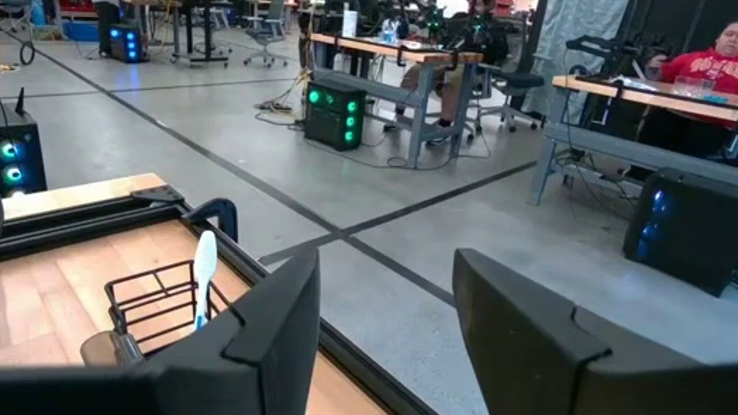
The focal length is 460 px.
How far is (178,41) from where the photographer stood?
18.058 feet

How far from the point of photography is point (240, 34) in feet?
20.322

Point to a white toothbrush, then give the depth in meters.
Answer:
(204, 273), 0.291 meters

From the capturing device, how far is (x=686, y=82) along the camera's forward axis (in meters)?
2.930

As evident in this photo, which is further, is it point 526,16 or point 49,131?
point 526,16

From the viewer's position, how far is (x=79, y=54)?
544.1cm

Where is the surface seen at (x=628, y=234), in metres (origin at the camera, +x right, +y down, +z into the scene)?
(1.403, 0.143, 2.524)

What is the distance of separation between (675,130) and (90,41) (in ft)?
21.332

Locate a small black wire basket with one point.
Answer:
(152, 301)

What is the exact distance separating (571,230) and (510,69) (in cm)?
285.6

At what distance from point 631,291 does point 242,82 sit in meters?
4.440

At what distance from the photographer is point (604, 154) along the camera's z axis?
2.651 m

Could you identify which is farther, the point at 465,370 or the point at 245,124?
the point at 245,124

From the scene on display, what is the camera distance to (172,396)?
0.113ft

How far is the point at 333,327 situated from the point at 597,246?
2.509m

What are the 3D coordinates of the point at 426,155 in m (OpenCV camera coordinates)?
(0.458, -0.428, 3.733)

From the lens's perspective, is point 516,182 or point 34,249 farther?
point 516,182

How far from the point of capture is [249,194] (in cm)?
269.4

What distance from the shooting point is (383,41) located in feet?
11.099
